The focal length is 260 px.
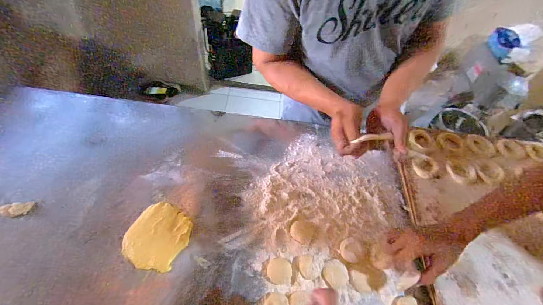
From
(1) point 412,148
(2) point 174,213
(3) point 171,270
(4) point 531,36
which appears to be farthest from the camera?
(4) point 531,36

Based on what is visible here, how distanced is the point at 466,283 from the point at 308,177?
34.7 cm

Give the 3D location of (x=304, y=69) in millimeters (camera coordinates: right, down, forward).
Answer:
(79, -198, 629)

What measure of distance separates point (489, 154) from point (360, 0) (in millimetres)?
475

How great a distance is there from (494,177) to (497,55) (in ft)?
3.709

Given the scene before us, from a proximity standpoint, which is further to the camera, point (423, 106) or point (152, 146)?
point (423, 106)

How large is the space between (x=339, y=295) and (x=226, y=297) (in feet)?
0.661

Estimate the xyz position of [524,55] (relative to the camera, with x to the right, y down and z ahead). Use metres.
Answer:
(1.233, -0.475, 1.284)

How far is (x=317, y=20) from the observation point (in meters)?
0.521

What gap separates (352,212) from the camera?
572 mm

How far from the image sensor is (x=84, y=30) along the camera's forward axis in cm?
88.6

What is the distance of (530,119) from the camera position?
154.9 centimetres

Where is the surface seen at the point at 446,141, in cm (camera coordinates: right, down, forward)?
(43.1, -2.7, 64.9)

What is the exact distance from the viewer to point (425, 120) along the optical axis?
1692 millimetres

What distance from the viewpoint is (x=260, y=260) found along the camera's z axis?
0.500m

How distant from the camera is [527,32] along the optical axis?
4.109ft

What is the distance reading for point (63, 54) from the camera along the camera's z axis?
34.11 inches

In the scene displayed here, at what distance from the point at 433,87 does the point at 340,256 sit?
1.592 metres

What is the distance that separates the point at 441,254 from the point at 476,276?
0.119 meters

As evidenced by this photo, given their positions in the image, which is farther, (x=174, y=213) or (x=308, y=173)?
(x=308, y=173)

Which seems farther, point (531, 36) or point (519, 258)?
point (531, 36)

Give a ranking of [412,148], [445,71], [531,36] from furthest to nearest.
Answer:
[445,71]
[531,36]
[412,148]

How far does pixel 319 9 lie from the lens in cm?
50.7
